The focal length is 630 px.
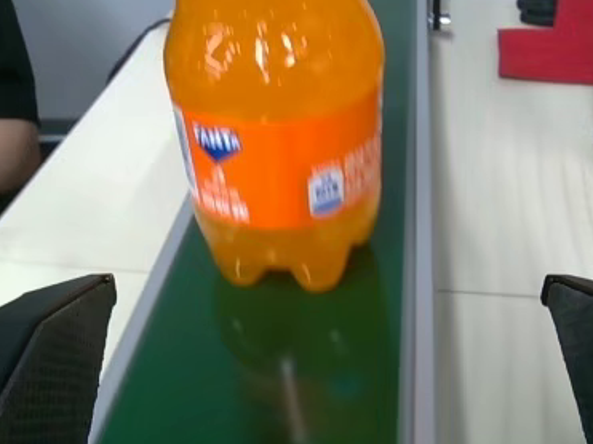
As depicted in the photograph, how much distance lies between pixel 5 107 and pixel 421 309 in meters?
0.445

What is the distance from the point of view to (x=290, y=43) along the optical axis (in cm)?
16.2

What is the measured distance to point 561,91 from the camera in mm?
435

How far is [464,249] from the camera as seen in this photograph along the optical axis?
1.017ft

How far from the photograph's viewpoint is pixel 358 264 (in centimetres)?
20.0

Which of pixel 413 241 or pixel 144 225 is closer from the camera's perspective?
pixel 413 241

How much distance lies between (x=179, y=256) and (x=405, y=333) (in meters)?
0.077

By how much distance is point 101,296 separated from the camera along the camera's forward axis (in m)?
0.097

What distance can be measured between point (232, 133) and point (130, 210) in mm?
209

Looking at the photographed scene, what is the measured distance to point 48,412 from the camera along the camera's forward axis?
2.80 inches

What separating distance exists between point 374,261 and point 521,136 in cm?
23.5

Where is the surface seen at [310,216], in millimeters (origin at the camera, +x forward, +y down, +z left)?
(181, -2, -4)

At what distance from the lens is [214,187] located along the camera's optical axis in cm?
18.5

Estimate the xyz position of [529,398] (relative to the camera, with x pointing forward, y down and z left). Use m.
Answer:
(0.238, 0.067, -0.088)

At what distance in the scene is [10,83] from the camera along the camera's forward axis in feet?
1.701

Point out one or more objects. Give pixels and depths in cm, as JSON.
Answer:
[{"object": "bottle", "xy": [274, 96], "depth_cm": 16.5}]

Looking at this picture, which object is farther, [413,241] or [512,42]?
[512,42]
